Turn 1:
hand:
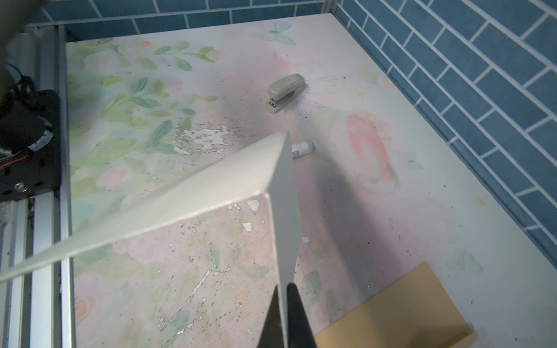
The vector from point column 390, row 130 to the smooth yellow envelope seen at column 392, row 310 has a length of thirty-three centimetres.
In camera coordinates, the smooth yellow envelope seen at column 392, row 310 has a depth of twenty-nine centimetres.
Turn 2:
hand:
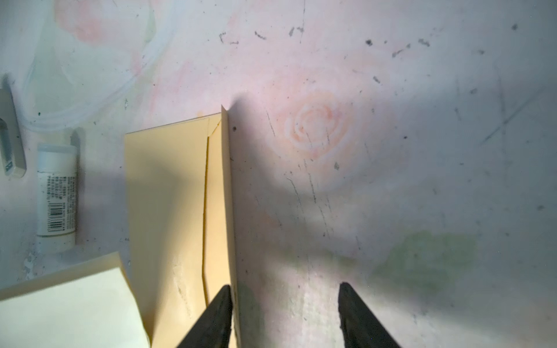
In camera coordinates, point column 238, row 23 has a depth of fourteen centimetres.
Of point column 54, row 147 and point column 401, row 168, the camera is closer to point column 401, row 168.
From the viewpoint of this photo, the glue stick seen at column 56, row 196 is eighteen centimetres away.
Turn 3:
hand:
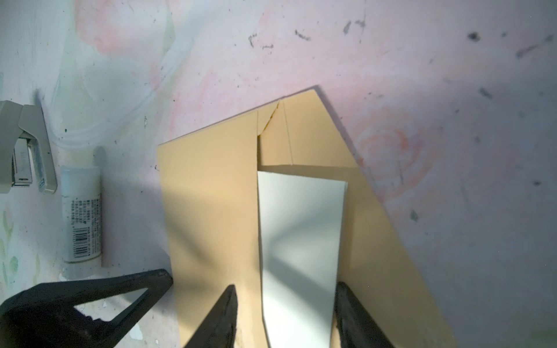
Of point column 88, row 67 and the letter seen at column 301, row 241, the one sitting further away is point column 88, row 67.
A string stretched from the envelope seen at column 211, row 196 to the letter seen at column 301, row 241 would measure seven centimetres.
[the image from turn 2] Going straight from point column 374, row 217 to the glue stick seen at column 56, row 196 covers twenty-eight centimetres.
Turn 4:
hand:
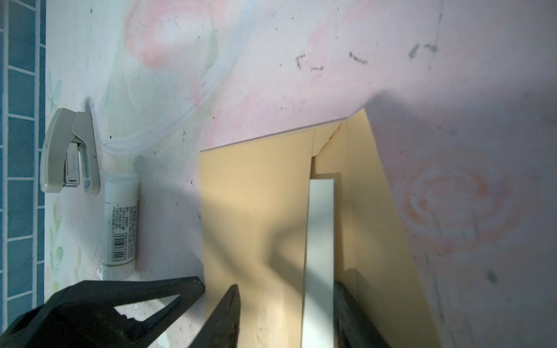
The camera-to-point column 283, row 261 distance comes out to eleven centimetres.
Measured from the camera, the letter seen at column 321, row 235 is ten centimetres away.
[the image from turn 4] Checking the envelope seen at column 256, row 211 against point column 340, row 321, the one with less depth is point column 340, row 321.
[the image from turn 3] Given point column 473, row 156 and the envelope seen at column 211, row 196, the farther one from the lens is the envelope seen at column 211, row 196.
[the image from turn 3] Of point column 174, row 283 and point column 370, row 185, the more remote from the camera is point column 174, row 283.
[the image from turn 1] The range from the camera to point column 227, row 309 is twenty-six centimetres.
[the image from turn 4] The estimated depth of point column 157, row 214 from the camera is eighteen centimetres.
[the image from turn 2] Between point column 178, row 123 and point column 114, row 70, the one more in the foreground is point column 178, row 123.
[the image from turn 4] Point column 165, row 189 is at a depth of eighteen centimetres.
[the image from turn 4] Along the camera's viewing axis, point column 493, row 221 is seven centimetres out.
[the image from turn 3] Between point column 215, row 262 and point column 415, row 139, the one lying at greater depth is point column 215, row 262.
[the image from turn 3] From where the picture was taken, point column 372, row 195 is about nine centimetres away.
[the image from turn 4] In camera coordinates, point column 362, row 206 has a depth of nine centimetres.
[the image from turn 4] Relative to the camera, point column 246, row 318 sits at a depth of twelve centimetres.
